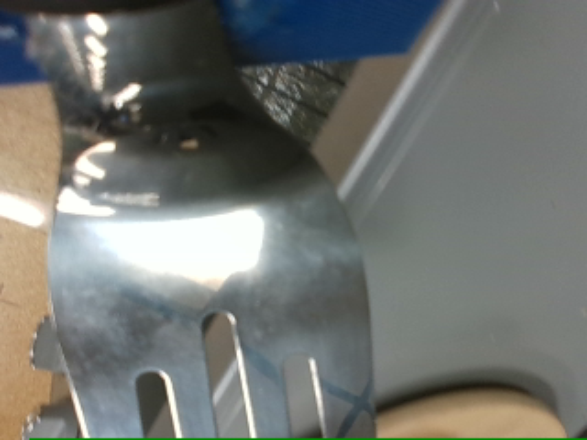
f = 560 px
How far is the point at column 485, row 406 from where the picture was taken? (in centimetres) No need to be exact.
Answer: 22 cm
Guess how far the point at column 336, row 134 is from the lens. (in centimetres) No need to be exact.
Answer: 18 cm
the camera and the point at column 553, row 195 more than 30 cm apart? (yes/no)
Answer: no
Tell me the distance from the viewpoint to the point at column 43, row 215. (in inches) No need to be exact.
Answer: 17 in
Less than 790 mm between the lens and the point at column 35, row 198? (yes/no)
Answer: yes
